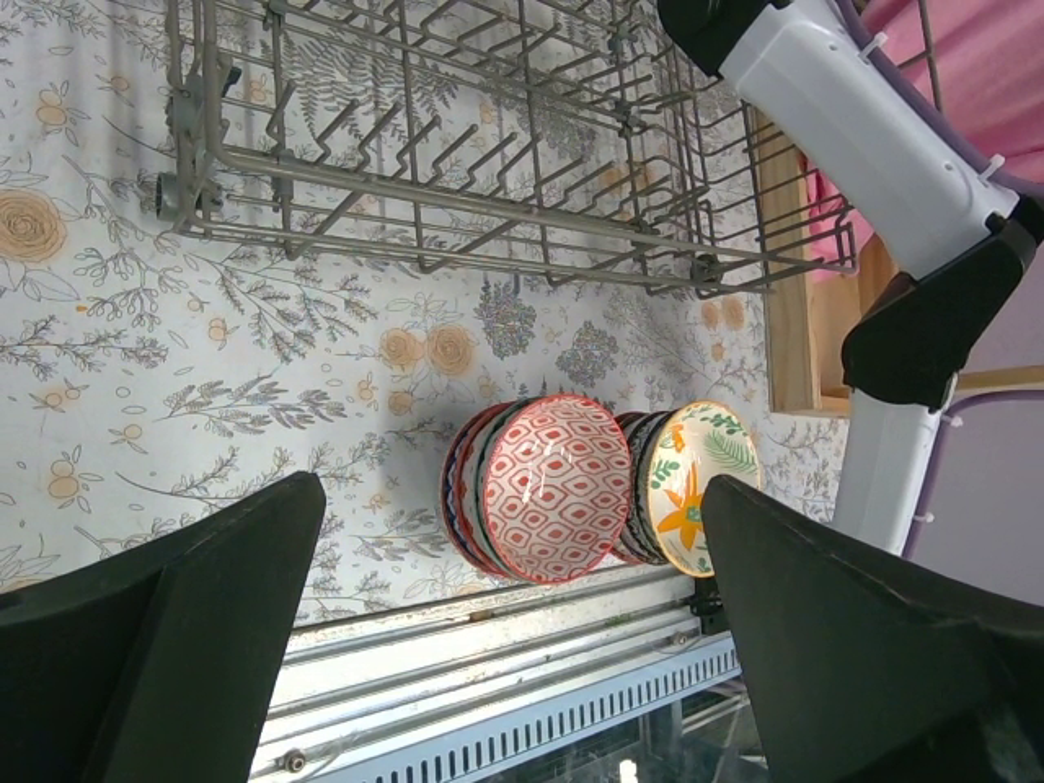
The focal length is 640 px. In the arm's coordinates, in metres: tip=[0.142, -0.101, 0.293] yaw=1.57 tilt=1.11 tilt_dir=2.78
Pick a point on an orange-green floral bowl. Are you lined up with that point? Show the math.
Orange-green floral bowl: pixel (705, 444)
Where the gripper would land if it went straight down: (238, 478)
Error right in the picture ≈ 0.317 m
Error up in the picture ≈ 0.026 m
Picture right, in the arm's axes = (cos(yaw), sin(yaw)) = (cos(1.57), sin(1.57)) = (0.001, 1.000)
Picture up, in the arm's axes = (-sin(yaw), cos(yaw)) = (-1.000, 0.001)
Move = error right × picture right + error up × picture up = 0.317 × (0.001, 1.000) + 0.026 × (-1.000, 0.001) = (-0.026, 0.317) m
Target = tip + move = (0.142, -0.101) + (-0.026, 0.317) = (0.116, 0.216) m
Distance to move = √((-0.026)² + 0.317²) = 0.318 m
Lined up (within 0.02 m)? 0.318 ≥ 0.02, so no
